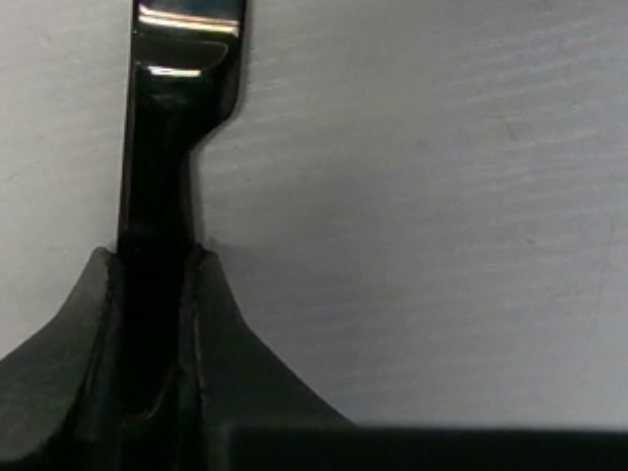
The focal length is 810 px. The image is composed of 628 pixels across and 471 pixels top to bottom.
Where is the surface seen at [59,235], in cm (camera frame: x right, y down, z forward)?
(-4.6, 0.0, 14.2)

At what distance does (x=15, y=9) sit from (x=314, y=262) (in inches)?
2.62

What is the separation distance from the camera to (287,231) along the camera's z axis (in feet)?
0.46

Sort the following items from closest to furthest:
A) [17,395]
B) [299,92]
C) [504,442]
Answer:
1. [504,442]
2. [17,395]
3. [299,92]

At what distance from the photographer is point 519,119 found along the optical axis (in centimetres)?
13.4

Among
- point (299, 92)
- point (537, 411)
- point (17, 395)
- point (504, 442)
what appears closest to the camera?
point (504, 442)

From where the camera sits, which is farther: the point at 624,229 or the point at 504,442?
the point at 624,229

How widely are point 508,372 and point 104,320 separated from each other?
0.08 m

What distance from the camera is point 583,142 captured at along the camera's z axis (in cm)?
13.5

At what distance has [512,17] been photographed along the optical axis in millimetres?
128

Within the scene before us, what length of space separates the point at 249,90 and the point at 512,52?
42 mm

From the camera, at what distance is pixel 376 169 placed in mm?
137

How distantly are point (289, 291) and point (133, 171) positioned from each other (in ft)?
0.12

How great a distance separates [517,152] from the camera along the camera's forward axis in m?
0.14

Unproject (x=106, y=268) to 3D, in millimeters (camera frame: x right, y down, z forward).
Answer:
(-34, 5, 129)

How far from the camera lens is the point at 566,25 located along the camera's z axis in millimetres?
129

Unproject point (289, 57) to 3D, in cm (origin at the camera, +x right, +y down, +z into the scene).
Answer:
(-0.4, -2.9, 13.0)

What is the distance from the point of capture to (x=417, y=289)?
14.5 cm

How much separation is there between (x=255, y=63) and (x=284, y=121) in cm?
1.1

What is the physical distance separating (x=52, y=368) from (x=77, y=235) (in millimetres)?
57

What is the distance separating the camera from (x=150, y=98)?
0.415 ft

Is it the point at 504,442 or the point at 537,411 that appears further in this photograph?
the point at 537,411
